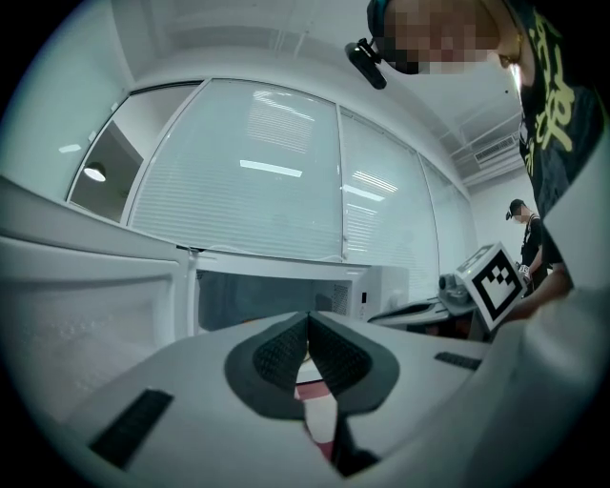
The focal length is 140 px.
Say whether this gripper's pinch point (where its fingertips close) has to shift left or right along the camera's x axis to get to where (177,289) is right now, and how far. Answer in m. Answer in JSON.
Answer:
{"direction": "left", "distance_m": 0.178}

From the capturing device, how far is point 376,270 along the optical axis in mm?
266

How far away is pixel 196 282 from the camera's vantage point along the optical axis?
190mm

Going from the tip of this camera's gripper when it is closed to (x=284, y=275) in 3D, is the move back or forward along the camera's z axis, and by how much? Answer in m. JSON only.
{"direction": "forward", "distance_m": 0.120}

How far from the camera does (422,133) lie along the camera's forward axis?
154.4 centimetres

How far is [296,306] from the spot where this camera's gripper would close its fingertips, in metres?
0.416

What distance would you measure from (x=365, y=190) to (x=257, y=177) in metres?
0.642

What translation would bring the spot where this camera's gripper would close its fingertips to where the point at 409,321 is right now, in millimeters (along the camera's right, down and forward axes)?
(105, 33, 19)

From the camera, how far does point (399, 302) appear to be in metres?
0.249

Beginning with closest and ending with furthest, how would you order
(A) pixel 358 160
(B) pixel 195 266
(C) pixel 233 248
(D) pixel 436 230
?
(B) pixel 195 266 < (C) pixel 233 248 < (A) pixel 358 160 < (D) pixel 436 230

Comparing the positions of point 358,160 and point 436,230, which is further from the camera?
point 436,230

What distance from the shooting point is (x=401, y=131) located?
4.106 ft

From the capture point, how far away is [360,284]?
27.4 cm

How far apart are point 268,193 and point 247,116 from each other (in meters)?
0.568

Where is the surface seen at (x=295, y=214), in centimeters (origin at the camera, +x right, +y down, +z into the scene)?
(-5.7, -13.7, 66.2)

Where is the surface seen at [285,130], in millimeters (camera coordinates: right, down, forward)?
(-136, -687, 723)

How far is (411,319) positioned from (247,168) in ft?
2.569

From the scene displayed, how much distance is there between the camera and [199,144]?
548mm

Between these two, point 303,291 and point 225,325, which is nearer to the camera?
point 225,325

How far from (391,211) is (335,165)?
1.615ft

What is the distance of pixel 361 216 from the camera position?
795mm

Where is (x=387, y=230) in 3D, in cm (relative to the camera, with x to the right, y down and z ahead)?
(51.1, -8.9, 85.2)

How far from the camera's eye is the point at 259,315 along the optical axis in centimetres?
44.3

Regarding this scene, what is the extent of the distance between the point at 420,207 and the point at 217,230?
4.890 ft

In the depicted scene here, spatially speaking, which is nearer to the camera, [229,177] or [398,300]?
[398,300]

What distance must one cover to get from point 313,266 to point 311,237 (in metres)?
0.428

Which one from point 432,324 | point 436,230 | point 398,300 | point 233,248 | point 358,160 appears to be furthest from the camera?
point 436,230
